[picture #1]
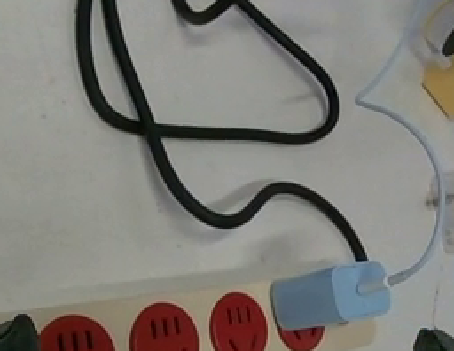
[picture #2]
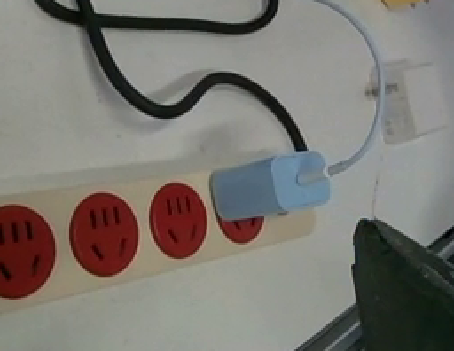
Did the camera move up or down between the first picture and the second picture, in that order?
down
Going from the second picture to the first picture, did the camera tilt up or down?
up
